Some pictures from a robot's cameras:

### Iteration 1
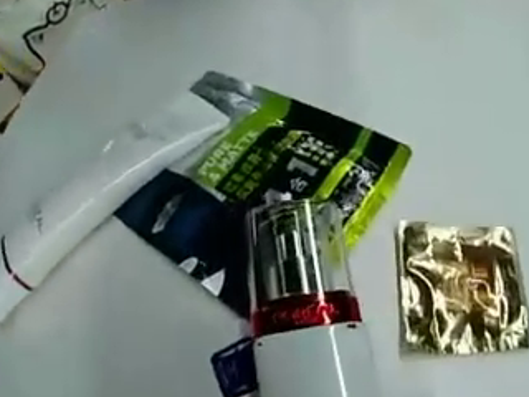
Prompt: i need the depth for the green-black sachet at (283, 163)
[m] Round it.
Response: approximately 0.19 m

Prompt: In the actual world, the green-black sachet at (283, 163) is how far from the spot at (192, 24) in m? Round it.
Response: approximately 0.22 m

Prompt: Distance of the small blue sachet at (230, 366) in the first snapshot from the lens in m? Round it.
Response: approximately 0.14 m

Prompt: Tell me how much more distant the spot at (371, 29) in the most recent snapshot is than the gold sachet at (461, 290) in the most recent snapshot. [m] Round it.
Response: approximately 0.13 m


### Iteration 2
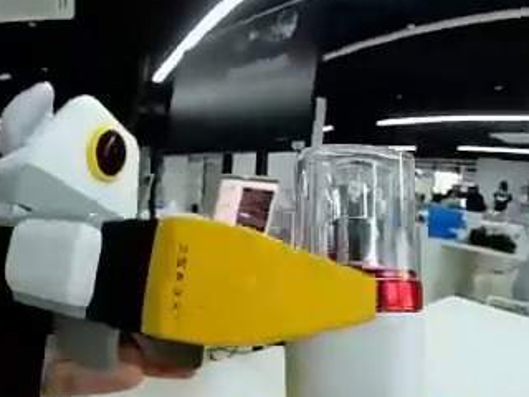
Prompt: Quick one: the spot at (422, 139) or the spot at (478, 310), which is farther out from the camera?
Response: the spot at (422, 139)

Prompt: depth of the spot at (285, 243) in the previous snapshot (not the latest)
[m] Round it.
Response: approximately 0.12 m

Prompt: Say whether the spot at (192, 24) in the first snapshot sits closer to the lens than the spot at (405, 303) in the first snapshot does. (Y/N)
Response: N

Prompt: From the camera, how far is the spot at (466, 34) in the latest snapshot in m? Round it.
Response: approximately 2.86 m

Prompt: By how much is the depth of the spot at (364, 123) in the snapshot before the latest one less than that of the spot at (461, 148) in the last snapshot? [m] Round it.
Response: 4.92 m

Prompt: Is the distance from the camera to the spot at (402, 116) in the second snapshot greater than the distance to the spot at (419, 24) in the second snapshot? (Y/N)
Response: Y

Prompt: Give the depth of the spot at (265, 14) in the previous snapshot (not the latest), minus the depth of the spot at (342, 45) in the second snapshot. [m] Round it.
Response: -3.32 m

